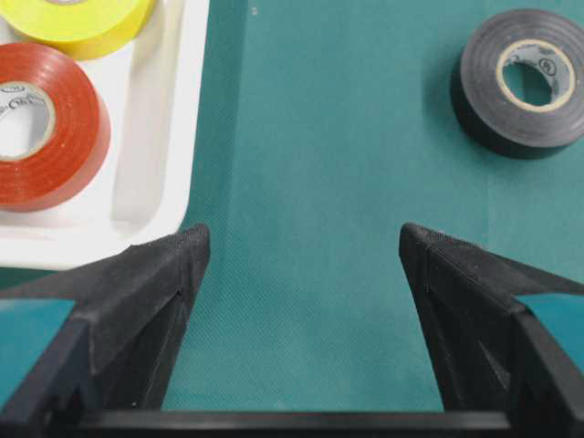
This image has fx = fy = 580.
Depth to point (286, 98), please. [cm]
About 28.1 cm.

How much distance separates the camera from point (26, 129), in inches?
About 10.6 in.

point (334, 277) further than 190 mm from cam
Yep.

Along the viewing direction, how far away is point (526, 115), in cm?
About 26.4 cm.

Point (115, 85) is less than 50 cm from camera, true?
Yep.

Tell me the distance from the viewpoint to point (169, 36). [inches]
About 11.1 in.

